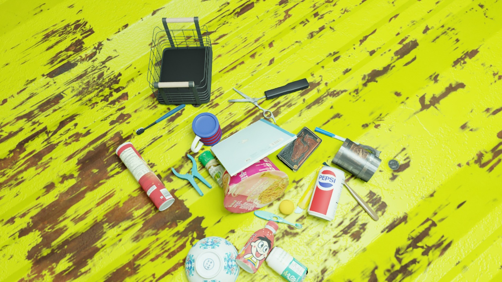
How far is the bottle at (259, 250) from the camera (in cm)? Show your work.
Opposite edges: (276, 223), (242, 268)
True span across the view ≈ 14.5 cm
Span in the image = √((276 − 242)² + (268 − 223)²) = 56 px
Focal length ≈ 360 px
Distance = focal length × true span / span in the image = 360 × 14.5 / 56 = 93.2 cm
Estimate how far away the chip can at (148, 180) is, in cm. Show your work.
Opposite edges: (120, 144), (169, 207)
True span across the view ≈ 22.0 cm
Span in the image = √((169 − 120)² + (207 − 144)²) = 80 px
Distance = focal length × true span / span in the image = 360 × 22.0 / 80 = 99.0 cm
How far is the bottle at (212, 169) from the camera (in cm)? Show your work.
Opposite edges: (198, 157), (222, 186)
True span across the view ≈ 10.7 cm
Span in the image = √((222 − 198)² + (186 − 157)²) = 38 px
Distance = focal length × true span / span in the image = 360 × 10.7 / 38 = 101.4 cm
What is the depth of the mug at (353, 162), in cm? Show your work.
Opposite edges: (339, 148), (376, 169)
True span across the view ≈ 11.7 cm
Span in the image = √((376 − 339)² + (169 − 148)²) = 43 px
Distance = focal length × true span / span in the image = 360 × 11.7 / 43 = 98.0 cm
